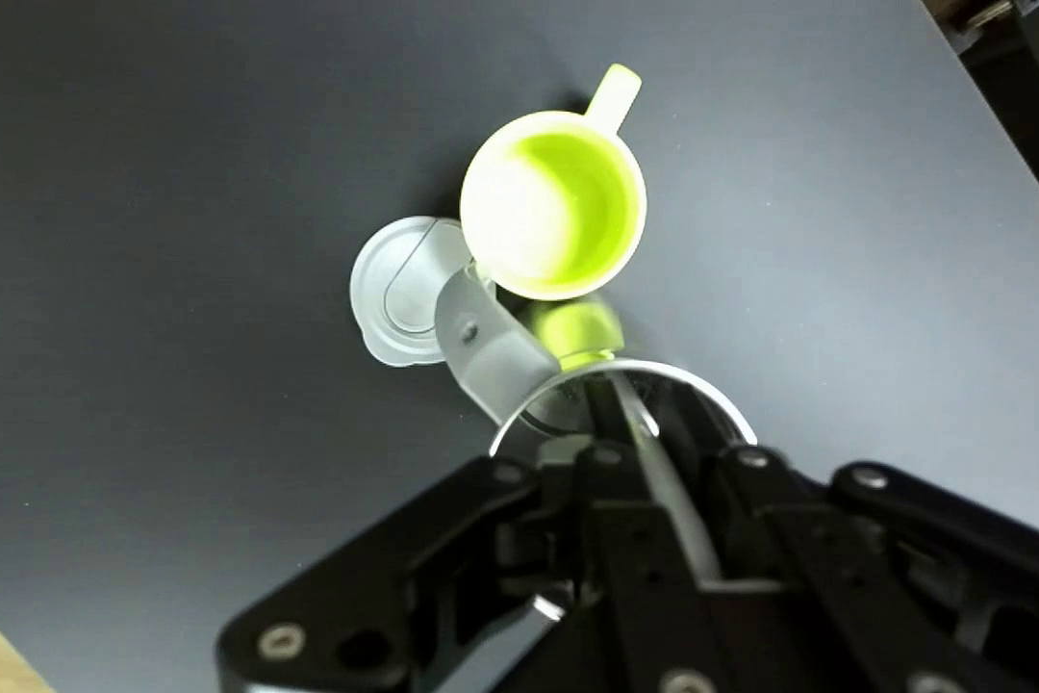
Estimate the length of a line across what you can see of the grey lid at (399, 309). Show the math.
Actual span ≈ 9.1 cm
Opposite edges: (385, 364), (424, 215)
Span in pixels = sqrt((424 - 385)^2 + (364 - 215)^2) = 154 px
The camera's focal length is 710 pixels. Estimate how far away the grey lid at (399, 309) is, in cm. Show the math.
Distance = focal length * actual span / span in pixels = 710 * 9.1 / 154 = 42.0 cm
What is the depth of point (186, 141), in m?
0.414
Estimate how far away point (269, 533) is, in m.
0.456
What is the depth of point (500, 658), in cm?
46.4
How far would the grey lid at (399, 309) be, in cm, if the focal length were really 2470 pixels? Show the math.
Distance = focal length * actual span / span in pixels = 2470 * 9.1 / 154 = 146.0 cm
